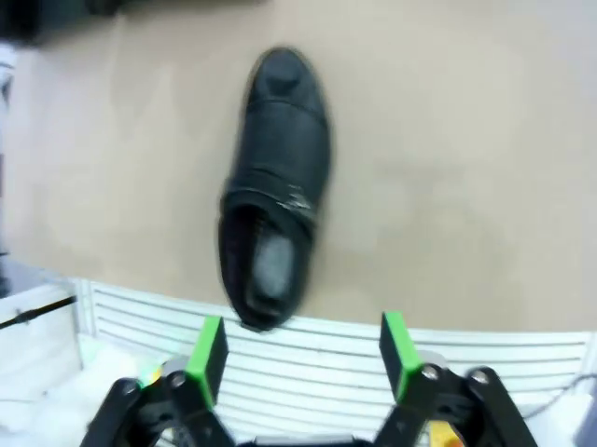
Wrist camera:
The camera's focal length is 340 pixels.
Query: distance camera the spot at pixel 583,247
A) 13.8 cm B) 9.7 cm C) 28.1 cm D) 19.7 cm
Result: C) 28.1 cm
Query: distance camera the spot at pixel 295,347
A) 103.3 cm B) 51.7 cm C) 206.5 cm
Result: B) 51.7 cm
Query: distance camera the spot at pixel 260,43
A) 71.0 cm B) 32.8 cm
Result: B) 32.8 cm
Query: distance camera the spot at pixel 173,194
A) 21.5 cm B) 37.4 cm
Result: B) 37.4 cm
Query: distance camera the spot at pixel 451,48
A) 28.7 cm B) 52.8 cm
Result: A) 28.7 cm
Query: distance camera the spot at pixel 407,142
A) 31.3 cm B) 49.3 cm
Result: A) 31.3 cm
